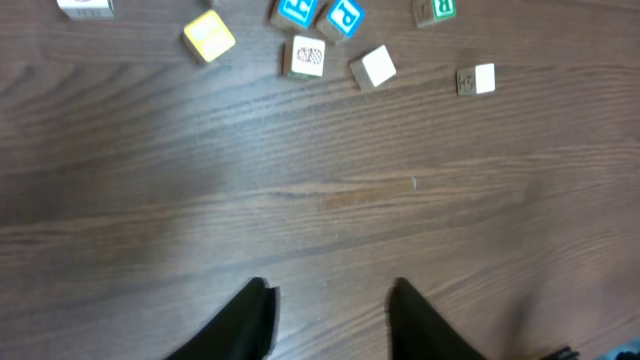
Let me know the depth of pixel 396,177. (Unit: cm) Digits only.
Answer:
38.6
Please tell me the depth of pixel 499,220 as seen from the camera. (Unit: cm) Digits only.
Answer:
46.6
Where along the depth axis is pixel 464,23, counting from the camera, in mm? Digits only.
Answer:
387
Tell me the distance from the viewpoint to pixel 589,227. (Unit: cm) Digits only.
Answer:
55.6
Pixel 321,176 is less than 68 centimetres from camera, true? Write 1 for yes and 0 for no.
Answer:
1
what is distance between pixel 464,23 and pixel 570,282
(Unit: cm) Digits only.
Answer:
48.2
